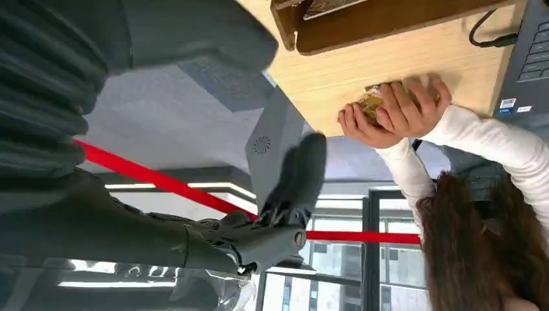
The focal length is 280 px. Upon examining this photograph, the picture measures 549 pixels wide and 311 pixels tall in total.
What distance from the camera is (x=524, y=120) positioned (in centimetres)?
65.2

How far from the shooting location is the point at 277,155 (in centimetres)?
136.6

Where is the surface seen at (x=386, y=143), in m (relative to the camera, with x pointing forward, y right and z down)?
(0.519, 0.206, -0.026)

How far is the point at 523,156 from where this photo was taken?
0.478 meters

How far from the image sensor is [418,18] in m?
0.156

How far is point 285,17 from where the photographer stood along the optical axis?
0.187 meters

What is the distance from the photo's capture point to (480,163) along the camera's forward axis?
0.747 metres

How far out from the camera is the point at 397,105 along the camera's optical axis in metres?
0.423

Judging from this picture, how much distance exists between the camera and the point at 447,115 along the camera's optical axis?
1.459ft

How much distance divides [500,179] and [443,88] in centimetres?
47.0

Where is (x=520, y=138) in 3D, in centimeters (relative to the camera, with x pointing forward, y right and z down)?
(46.6, 41.2, -3.2)

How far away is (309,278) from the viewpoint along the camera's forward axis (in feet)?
12.529

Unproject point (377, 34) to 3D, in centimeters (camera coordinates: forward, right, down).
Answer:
(16.6, 6.1, -7.4)
